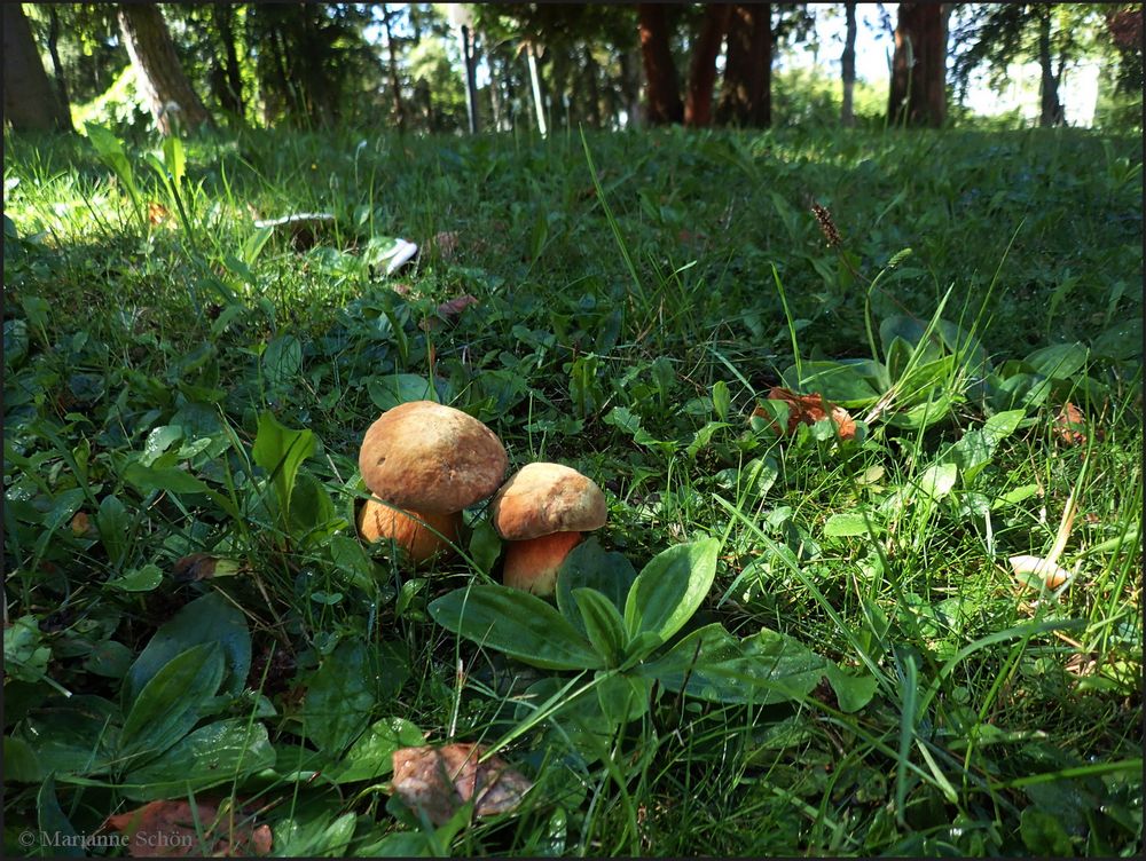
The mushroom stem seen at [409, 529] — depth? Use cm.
40.9 centimeters or so.
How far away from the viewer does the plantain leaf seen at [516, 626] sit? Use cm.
I'd say 37.0 centimeters.
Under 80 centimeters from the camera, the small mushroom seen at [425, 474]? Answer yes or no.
Yes
